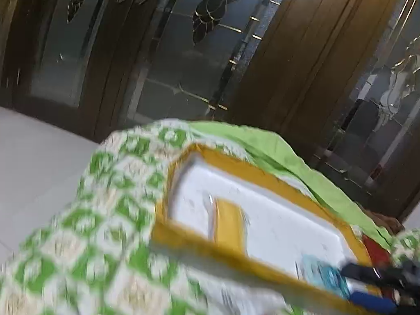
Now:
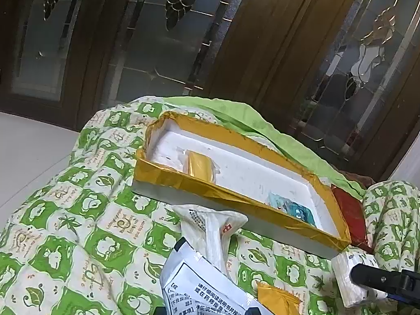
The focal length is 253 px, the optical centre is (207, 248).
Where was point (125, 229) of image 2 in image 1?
[138, 307]
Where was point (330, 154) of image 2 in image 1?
[354, 187]
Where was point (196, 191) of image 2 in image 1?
[227, 262]
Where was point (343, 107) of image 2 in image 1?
[370, 138]
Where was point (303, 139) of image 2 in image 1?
[328, 171]
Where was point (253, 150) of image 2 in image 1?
[285, 195]
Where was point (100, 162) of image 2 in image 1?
[111, 206]
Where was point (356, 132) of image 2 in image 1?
[381, 165]
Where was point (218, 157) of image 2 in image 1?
[248, 203]
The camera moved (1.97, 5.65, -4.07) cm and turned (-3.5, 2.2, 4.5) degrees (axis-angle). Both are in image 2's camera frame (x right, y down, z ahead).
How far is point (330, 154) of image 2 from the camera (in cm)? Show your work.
Match in image 1: (354, 187)
Lens distortion: too large to triangulate
Depth: about 105.2 cm
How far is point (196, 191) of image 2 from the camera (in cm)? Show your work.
Match in image 1: (227, 262)
Lens distortion: small
Corrected for the turn = (227, 262) rotated by (3.5, -2.2, -4.5) degrees = (218, 245)
Disparity in y = 245 - 191 = 54 px
Pixels from centre = 245 - 248 = -3 px
Depth = (focal length * move down - pixels from centre * move ahead) / disparity = (253 * 5.65 - (-3) * (-4.07)) / 54 = (1429.45 - 12.21) / 54 = 1417.24 / 54 = 26.2 cm
